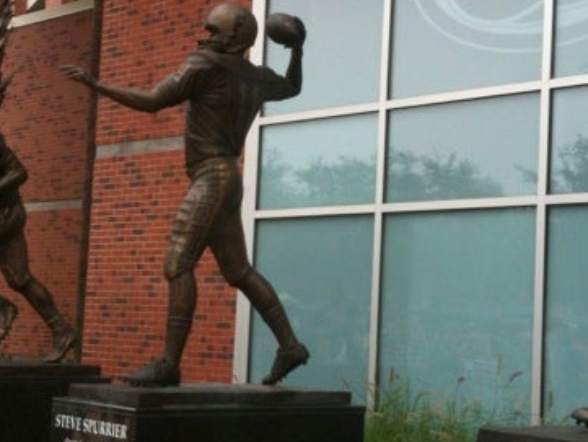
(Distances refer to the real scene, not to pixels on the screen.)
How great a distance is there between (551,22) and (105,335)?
6353mm

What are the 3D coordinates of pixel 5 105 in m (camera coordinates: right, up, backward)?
(-4.86, 1.95, -20.35)

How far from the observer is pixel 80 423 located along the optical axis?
21.8 ft

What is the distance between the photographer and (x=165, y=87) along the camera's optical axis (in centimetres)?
678

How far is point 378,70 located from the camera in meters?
11.4

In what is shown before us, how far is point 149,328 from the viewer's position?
13.2 metres

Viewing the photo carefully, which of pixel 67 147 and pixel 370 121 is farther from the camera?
pixel 67 147

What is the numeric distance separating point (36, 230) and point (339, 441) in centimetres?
1257

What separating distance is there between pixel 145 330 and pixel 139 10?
12.0 feet

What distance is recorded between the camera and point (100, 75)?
14.6m

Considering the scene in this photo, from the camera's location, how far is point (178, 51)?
43.4ft

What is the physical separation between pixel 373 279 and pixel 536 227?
180cm

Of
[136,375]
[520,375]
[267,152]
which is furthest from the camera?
[267,152]

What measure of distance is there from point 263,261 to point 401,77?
2.39 meters

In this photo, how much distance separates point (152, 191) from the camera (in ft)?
43.5

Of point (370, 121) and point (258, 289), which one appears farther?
point (370, 121)

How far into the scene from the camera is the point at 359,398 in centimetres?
1099

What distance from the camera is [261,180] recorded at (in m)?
12.3

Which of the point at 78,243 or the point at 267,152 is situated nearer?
the point at 267,152

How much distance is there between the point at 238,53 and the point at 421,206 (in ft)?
12.9

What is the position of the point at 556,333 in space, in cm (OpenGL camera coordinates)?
(209, -89, -961)

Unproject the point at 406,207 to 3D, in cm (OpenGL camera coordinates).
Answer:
(101, 12, -1083)

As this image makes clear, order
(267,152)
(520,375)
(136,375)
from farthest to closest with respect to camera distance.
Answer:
(267,152) > (520,375) > (136,375)
